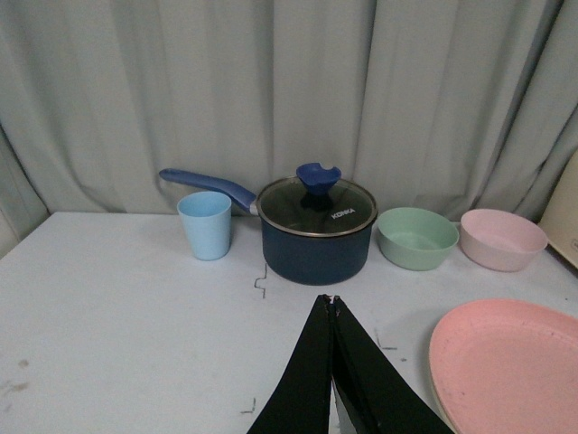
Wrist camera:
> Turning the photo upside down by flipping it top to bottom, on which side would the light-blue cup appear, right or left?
left
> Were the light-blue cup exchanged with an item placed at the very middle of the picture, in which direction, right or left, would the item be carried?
left
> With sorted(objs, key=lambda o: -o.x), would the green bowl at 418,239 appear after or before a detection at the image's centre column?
before
